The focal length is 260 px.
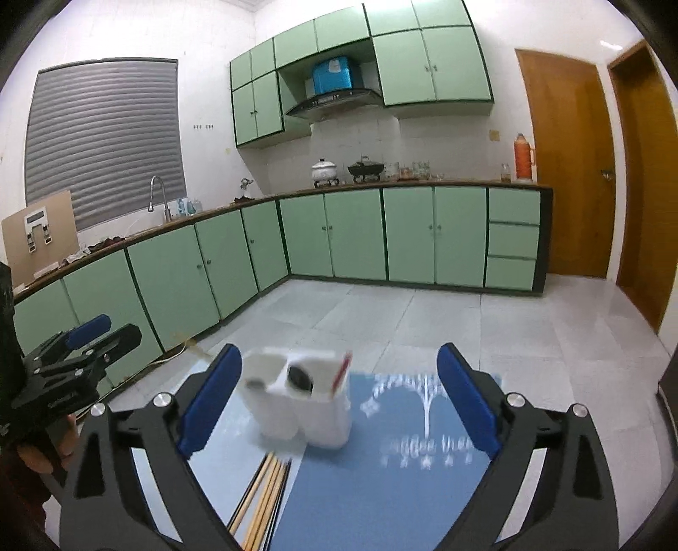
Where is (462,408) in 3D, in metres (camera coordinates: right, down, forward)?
(0.049, 0.052, 0.086)

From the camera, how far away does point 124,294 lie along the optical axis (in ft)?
3.508

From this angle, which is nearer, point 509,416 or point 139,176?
point 509,416

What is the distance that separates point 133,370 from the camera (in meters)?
1.099

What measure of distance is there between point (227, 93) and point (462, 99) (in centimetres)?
222.9

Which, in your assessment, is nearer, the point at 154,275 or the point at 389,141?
the point at 154,275

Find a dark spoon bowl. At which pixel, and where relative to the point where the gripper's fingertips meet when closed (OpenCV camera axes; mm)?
[298, 377], offset (-52, 88, 176)

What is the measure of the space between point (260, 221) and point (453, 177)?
1646 millimetres

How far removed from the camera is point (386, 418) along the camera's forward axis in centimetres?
34.9

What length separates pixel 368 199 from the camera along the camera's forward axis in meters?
1.804

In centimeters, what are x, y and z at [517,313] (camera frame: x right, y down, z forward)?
(112.2, 23.2, 136.1)

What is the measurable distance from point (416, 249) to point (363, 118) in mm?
1324

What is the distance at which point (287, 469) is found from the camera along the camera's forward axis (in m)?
0.277

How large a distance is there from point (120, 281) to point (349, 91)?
1982 mm

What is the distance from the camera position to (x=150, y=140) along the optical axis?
4.790 feet

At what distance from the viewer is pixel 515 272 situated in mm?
1492

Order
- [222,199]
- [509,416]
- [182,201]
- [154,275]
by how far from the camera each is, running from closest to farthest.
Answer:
[509,416] → [154,275] → [182,201] → [222,199]

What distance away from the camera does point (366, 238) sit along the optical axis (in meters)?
1.932
